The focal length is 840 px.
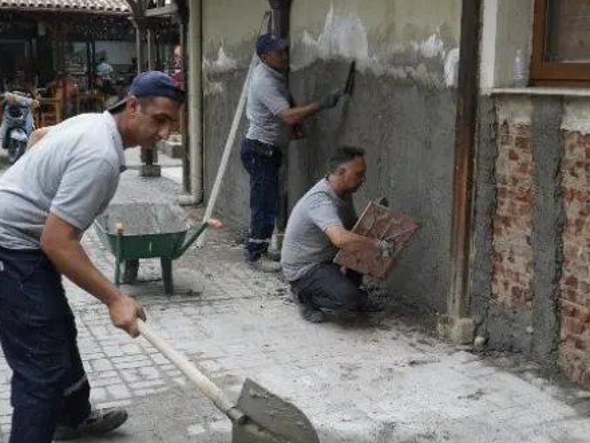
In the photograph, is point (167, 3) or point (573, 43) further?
point (167, 3)

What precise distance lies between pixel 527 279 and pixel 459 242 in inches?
20.8

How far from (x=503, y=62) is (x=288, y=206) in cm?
359

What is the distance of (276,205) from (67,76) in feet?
48.4

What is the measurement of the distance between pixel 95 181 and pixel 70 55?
68.6ft

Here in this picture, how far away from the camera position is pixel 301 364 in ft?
16.0

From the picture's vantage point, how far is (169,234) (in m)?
6.14

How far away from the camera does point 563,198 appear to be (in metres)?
4.40

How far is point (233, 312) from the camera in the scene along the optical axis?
19.5 ft

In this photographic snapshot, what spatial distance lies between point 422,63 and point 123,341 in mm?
2604

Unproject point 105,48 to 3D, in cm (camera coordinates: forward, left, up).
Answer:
(2324, 504, 460)

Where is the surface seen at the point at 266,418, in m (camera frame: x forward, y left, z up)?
(3.19, 0.11, -0.74)

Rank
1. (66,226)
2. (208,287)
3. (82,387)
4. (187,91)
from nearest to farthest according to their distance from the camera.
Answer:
(66,226), (82,387), (208,287), (187,91)

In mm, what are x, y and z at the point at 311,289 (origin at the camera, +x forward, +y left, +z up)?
(5667, -109, -458)

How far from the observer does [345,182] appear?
18.5 feet

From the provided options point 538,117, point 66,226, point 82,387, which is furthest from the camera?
point 538,117

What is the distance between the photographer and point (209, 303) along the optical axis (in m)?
6.21

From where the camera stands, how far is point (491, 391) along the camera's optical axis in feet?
14.5

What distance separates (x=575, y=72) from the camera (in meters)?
4.45

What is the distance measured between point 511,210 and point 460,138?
1.76 ft

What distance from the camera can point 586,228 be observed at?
4.24 m

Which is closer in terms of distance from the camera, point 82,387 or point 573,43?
point 82,387

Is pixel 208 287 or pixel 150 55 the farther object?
pixel 150 55
